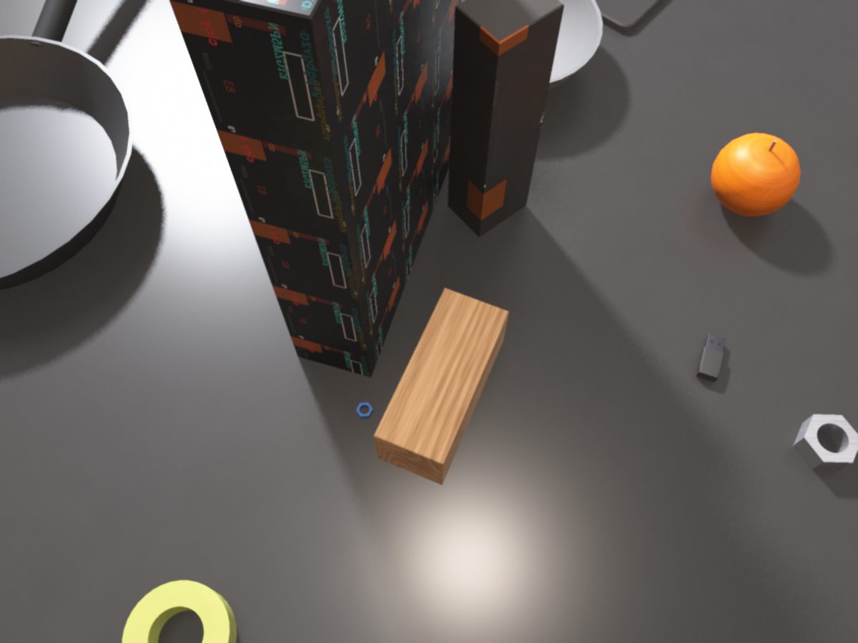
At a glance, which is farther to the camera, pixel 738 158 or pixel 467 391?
pixel 738 158

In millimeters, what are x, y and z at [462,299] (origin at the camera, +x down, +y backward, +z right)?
(-14, -512, 22)

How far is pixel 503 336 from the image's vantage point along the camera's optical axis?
21.16 inches

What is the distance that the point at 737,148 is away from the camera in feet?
1.855

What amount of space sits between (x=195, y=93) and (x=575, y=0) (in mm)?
335

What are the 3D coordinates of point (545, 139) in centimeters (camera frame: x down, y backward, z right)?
(-15.0, -63.4, 9.5)

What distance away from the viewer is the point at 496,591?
0.472 m

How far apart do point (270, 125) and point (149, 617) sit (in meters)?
0.299

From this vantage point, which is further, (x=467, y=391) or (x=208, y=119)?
(x=208, y=119)

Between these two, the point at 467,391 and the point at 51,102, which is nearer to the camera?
the point at 467,391

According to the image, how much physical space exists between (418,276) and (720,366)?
8.75 inches

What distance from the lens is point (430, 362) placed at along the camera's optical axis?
0.491 m

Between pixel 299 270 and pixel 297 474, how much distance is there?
152 mm

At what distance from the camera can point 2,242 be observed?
583mm

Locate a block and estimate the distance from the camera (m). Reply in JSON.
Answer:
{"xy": [441, 386], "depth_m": 0.484}

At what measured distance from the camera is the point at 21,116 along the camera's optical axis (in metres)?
0.640

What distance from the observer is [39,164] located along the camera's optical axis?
617 millimetres

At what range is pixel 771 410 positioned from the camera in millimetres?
526
